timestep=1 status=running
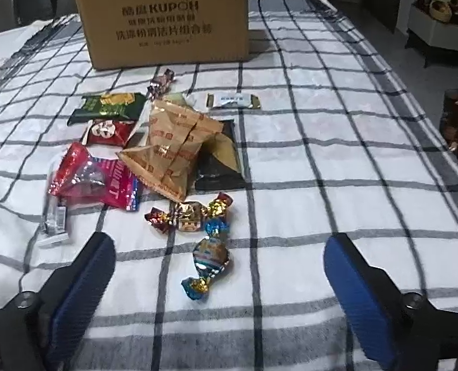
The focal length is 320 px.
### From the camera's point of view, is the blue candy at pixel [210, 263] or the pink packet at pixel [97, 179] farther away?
The pink packet is the farther one.

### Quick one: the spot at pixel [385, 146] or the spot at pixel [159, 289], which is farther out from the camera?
That would be the spot at pixel [385, 146].

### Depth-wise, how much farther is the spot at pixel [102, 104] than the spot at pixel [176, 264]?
Just about 12.4 centimeters.

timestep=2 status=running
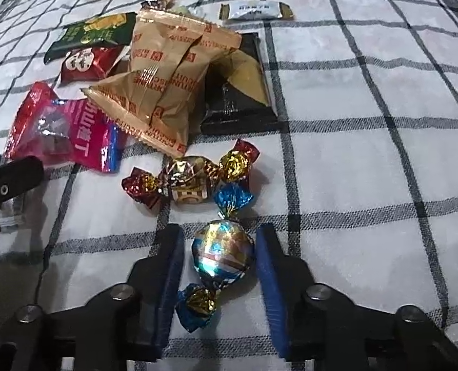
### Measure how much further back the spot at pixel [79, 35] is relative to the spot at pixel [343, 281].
Roughly 11.7 centimeters.

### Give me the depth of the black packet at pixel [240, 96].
Close to 16.7 centimeters.

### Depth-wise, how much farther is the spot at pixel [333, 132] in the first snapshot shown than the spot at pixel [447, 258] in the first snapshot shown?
10.5 centimeters behind.

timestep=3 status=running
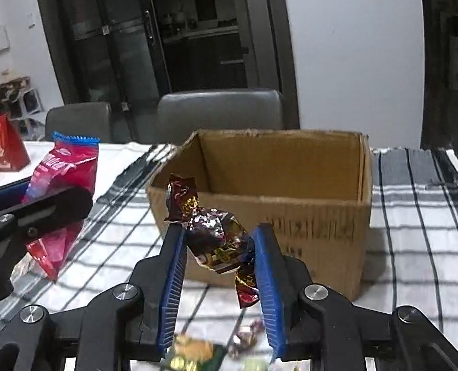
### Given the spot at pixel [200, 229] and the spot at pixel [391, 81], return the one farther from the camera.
The spot at pixel [391, 81] is farther.

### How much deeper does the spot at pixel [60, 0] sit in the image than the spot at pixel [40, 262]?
Approximately 146.3 centimeters.

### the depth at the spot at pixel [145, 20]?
Its depth is about 150.5 centimeters.

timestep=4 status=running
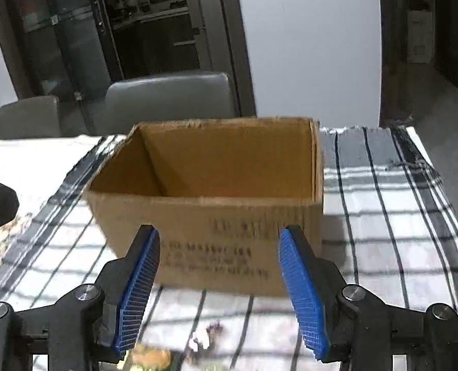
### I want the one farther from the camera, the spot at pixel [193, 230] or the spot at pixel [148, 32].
That would be the spot at pixel [148, 32].

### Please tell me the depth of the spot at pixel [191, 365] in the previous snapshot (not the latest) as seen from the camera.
Looks like 29.3 centimeters.

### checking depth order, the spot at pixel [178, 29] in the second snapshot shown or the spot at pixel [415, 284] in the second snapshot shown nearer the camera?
The spot at pixel [415, 284] in the second snapshot shown sits closer.

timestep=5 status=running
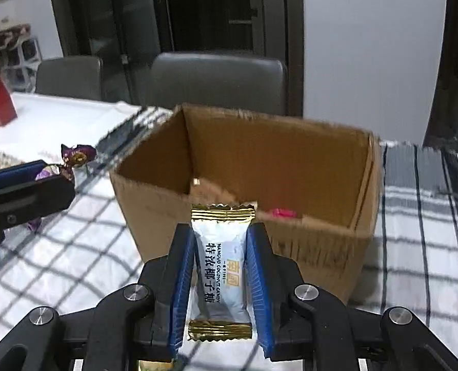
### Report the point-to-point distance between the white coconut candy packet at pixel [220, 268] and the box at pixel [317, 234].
11.4 centimeters or so.

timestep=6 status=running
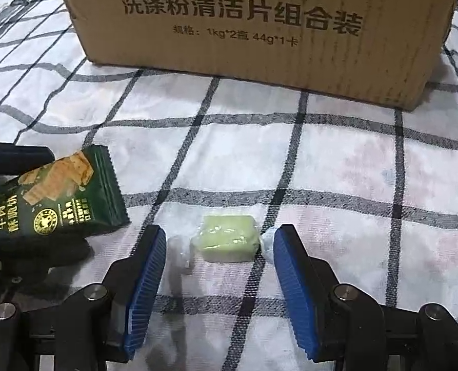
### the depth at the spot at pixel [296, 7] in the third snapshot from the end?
Roughly 111.9 centimeters.

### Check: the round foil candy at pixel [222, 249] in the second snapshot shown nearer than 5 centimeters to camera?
nope

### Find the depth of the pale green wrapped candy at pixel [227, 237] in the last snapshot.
I'd estimate 13.0 centimeters.

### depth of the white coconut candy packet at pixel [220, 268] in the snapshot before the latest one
Estimated at 12.0 centimeters.

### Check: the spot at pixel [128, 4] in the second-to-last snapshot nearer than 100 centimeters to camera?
nope

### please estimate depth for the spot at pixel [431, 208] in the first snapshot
Depth: 23.3 centimeters.

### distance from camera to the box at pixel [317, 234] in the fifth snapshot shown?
I'd say 21.4 centimeters.

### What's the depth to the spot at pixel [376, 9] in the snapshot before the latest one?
I'd say 98.8 centimeters.

